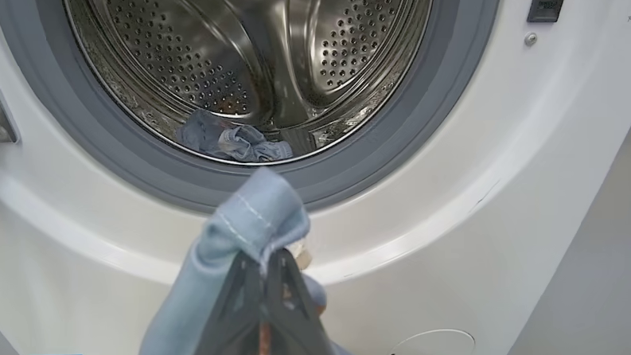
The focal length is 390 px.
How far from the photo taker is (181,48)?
1.974ft

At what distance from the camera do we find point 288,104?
680 millimetres

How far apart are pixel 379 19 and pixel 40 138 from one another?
514 mm

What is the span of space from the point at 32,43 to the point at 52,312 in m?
0.257

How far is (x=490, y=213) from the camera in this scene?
13.95 inches

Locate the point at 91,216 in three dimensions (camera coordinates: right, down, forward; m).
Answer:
(-0.193, 0.034, 0.318)

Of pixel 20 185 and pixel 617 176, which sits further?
pixel 617 176

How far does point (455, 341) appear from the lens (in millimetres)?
463

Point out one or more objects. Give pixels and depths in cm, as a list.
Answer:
- steel drum (243, 33): 60.3 cm

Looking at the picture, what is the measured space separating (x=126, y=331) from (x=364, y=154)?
297 millimetres

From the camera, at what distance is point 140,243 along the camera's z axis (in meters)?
0.340

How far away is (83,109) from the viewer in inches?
10.56

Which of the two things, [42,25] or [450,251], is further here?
[450,251]

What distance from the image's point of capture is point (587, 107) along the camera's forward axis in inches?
12.13

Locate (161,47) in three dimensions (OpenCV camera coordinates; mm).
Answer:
(-242, -204, 596)

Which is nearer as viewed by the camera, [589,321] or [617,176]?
[589,321]

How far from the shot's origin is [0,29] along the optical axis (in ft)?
0.755

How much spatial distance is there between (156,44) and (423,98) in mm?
458
